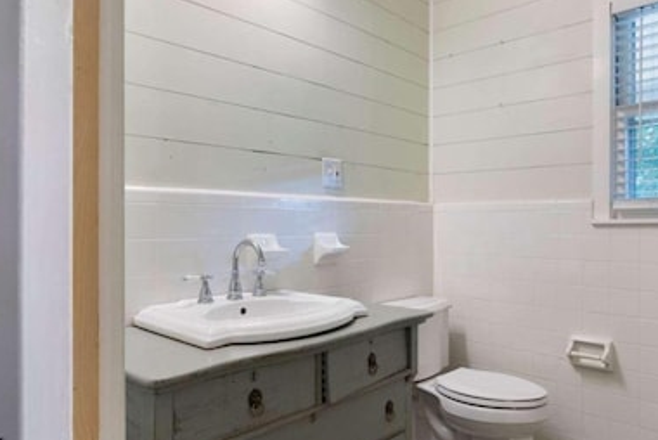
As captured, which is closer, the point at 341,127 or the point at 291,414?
the point at 291,414

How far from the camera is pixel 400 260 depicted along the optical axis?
2.49 meters

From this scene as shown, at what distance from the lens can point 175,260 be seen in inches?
66.6

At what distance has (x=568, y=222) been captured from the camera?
7.27ft

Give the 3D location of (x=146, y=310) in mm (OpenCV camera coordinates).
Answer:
(-541, 273, 1575)

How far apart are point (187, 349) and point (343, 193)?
44.1 inches

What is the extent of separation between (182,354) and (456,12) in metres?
2.21

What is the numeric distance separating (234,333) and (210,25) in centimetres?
112

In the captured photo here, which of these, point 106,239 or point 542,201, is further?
point 542,201

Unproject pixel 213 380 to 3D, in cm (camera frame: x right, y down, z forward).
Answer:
(-26, 37, 121)

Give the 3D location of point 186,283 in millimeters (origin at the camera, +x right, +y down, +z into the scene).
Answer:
(-463, 208, 1719)

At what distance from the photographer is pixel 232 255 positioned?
6.02 ft

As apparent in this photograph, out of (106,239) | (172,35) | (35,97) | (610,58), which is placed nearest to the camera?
(35,97)

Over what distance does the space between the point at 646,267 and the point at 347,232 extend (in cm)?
124

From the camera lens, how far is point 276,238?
196 cm

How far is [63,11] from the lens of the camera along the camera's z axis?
0.41m

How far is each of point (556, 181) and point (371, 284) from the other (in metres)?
0.97

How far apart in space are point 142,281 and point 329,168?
0.91 meters

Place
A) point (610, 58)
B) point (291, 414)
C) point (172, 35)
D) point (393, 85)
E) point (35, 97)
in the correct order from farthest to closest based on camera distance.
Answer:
point (393, 85) > point (610, 58) > point (172, 35) > point (291, 414) > point (35, 97)

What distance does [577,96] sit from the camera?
2.20 meters

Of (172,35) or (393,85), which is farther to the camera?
(393,85)

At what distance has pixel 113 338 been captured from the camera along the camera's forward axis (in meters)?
0.64

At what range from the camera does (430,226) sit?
268cm
